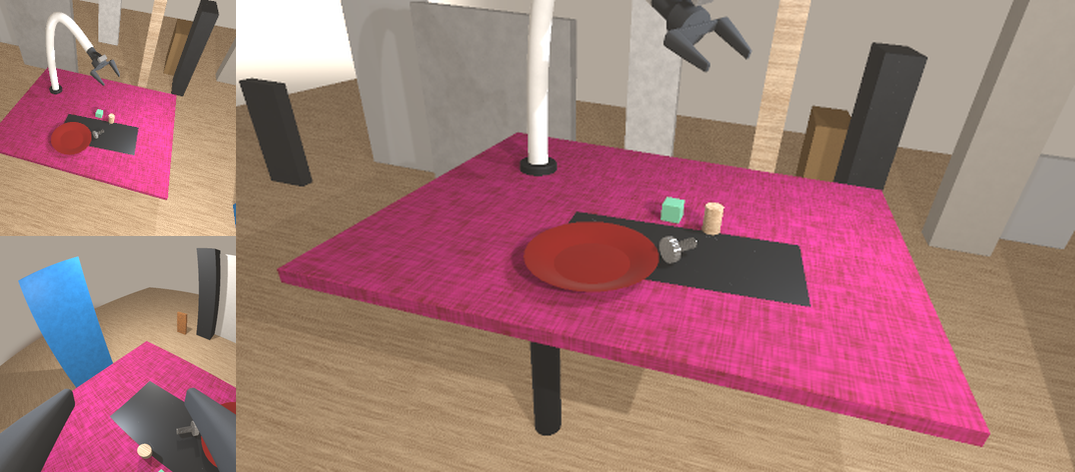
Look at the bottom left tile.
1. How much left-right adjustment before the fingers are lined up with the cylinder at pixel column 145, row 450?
right 4.1 centimeters
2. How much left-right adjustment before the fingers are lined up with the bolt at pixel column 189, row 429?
right 17.1 centimeters
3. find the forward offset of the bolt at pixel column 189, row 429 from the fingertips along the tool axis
16.2 centimeters
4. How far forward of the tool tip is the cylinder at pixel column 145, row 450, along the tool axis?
11.7 centimeters
